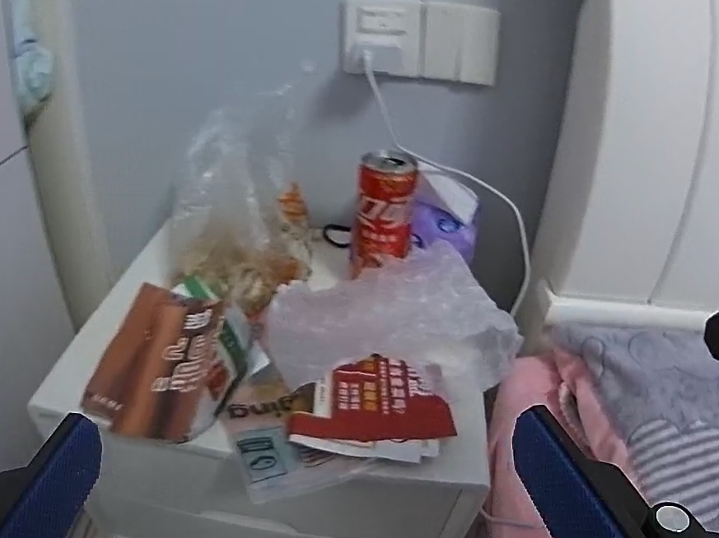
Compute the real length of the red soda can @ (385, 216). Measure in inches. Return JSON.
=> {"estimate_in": 4.3}
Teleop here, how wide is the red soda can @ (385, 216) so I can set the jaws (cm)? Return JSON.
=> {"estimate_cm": 5.1}
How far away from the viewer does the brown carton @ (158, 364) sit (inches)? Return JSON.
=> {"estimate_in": 16.2}
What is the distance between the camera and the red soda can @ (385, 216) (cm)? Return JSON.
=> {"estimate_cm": 45.4}
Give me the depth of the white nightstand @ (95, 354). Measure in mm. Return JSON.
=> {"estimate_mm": 441}
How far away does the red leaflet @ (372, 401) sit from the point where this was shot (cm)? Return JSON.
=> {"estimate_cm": 39.3}
